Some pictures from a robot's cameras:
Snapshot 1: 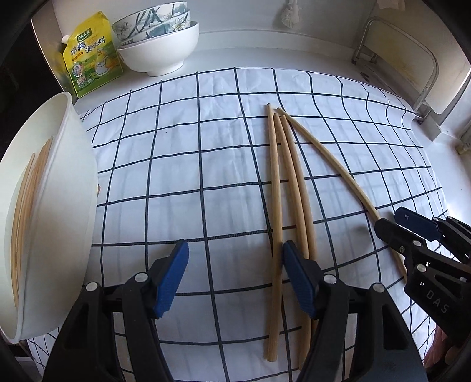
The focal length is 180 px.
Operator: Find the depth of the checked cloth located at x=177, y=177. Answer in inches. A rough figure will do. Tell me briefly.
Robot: Somewhere near 6 inches.
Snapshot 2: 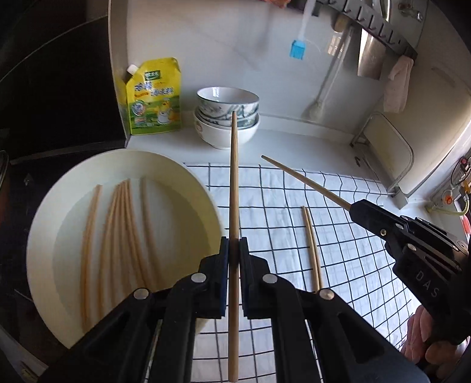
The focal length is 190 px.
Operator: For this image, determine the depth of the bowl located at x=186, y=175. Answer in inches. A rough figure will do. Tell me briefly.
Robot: Close to 9 inches.
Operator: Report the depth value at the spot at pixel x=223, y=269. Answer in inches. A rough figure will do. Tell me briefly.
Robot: The camera is 3 inches from the spot at pixel x=223, y=269.
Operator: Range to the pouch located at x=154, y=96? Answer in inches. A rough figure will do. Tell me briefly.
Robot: About 13 inches from the camera.
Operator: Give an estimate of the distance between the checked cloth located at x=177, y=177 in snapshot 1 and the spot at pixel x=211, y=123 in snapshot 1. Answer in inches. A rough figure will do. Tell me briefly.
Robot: Somewhere around 3 inches.
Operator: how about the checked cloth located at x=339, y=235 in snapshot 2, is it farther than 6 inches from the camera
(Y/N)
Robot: Y
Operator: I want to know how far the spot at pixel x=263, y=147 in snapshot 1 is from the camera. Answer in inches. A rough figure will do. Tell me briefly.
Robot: 6 inches, roughly.
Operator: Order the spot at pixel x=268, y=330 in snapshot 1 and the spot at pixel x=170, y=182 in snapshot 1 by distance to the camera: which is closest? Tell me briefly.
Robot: Going with the spot at pixel x=268, y=330 in snapshot 1.
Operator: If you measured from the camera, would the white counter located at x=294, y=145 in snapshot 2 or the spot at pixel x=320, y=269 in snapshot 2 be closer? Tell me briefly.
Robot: The spot at pixel x=320, y=269 in snapshot 2 sits closer.
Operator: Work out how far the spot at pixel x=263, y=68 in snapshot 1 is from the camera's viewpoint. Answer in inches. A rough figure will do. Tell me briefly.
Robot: Roughly 7 inches.
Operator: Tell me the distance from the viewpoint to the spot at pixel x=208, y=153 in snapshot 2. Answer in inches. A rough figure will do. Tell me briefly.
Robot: Around 15 inches.
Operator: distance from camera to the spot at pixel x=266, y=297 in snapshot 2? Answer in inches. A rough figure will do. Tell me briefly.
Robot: Approximately 3 inches.
